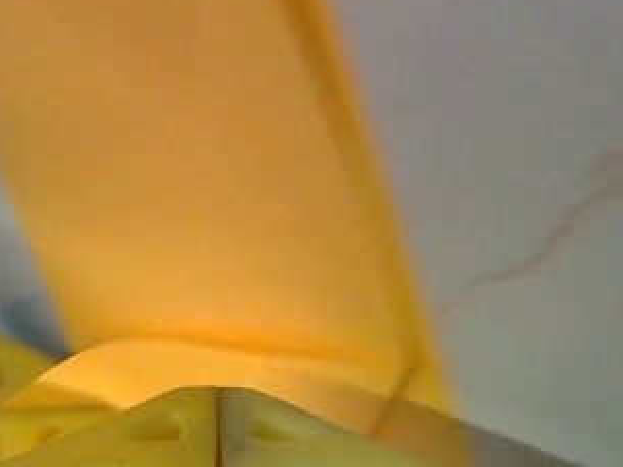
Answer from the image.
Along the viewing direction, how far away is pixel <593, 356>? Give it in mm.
about 81 mm
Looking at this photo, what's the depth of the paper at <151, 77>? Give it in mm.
about 114 mm
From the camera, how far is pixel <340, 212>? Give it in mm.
about 97 mm
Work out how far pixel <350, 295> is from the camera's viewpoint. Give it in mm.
about 102 mm
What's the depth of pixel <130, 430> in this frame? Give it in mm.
about 80 mm
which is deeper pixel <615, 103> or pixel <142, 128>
pixel <142, 128>
